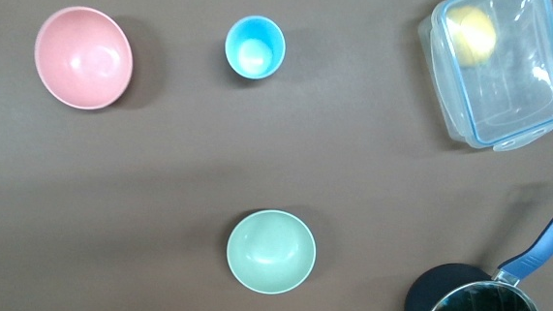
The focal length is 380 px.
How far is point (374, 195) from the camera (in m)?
0.596
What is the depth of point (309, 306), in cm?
64.3
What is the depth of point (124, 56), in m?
0.540
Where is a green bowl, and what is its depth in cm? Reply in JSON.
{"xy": [272, 246], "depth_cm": 61.6}
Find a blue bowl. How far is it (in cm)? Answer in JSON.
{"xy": [255, 40], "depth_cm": 53.8}
